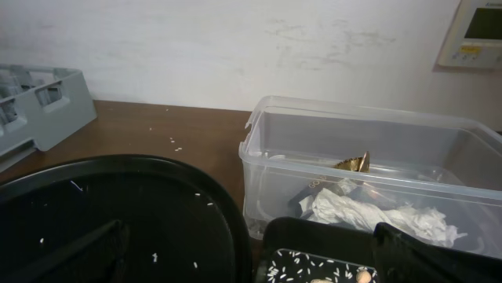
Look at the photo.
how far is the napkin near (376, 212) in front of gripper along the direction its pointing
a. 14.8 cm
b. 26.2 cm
a.
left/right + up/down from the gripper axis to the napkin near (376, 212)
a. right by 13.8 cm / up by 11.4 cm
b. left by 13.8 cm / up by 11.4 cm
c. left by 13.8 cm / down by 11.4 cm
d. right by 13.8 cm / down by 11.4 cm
d.
